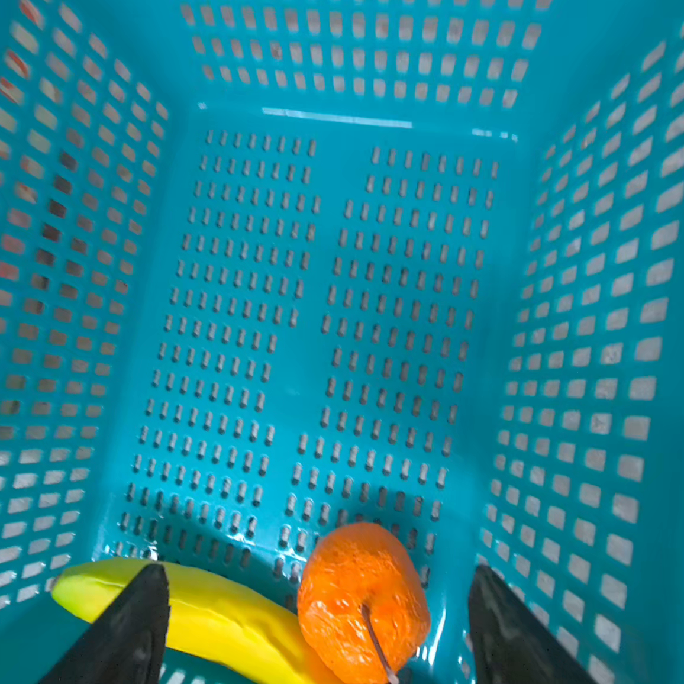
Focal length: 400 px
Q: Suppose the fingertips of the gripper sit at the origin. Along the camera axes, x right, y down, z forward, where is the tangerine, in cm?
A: (1.8, 4.4, 6.9)
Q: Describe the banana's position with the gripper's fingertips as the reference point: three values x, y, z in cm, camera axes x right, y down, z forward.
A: (-4.6, 5.8, 7.9)
